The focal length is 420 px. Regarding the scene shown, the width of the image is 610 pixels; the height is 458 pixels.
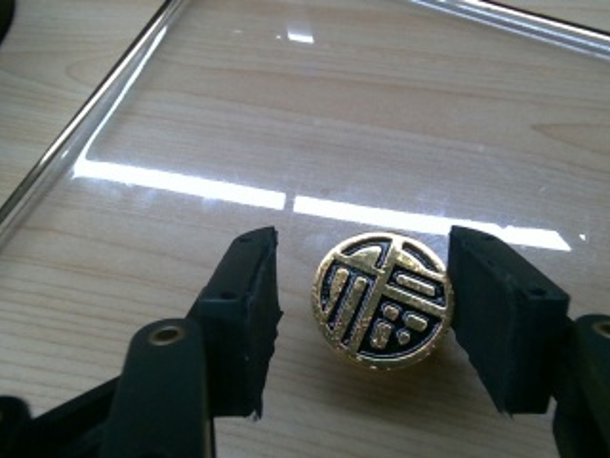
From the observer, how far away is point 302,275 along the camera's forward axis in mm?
129

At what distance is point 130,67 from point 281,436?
0.147 m

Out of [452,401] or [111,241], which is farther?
[111,241]

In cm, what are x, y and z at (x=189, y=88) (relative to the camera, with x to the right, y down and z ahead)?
(-4.4, -5.4, 16.1)

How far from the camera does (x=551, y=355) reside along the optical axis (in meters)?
0.068

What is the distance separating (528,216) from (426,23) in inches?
3.40

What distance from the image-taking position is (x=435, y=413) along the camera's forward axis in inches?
4.36

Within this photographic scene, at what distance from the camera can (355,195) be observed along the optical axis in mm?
137

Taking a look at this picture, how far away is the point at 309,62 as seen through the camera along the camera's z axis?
0.523 feet

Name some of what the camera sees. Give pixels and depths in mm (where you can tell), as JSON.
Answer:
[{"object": "clear tray", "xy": [121, 105]}, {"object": "gold medallion", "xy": [384, 298], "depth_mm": 97}]

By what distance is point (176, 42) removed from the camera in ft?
0.559

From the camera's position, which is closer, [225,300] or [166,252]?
[225,300]

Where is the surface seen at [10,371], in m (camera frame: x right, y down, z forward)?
(-0.089, 0.043, 0.129)

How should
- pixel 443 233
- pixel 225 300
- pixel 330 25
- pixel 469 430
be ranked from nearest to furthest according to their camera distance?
pixel 225 300
pixel 469 430
pixel 443 233
pixel 330 25

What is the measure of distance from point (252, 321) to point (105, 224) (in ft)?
0.310

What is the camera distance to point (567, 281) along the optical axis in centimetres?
11.9

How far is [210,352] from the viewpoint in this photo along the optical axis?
2.75 inches

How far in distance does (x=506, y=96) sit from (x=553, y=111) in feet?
0.055
